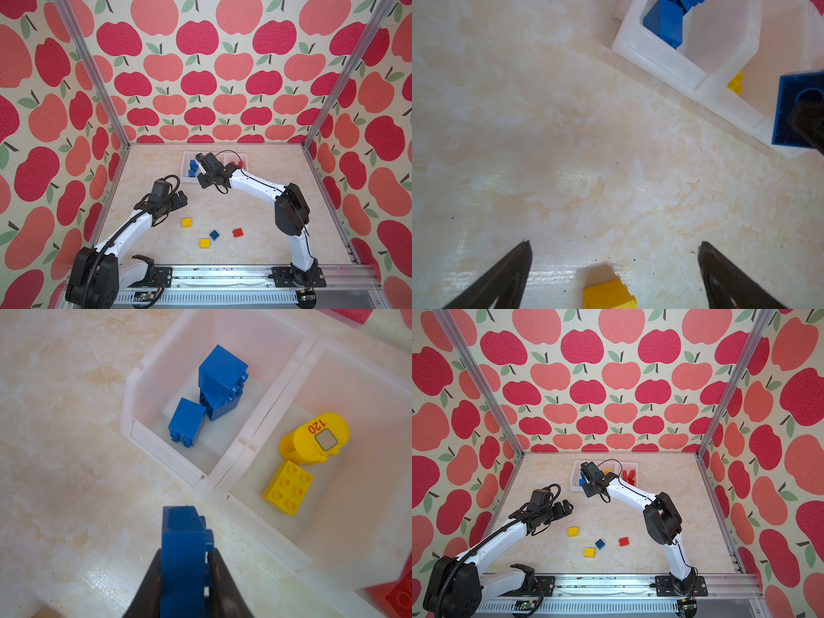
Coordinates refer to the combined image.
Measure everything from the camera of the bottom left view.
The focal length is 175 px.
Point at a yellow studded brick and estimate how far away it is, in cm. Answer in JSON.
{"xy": [287, 487], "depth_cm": 19.0}
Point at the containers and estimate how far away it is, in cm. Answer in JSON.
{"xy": [204, 482], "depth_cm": 17.2}
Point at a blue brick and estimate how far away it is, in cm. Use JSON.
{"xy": [181, 525], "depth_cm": 8.1}
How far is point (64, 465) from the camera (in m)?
0.228
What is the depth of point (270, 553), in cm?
17.1
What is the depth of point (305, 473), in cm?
19.2
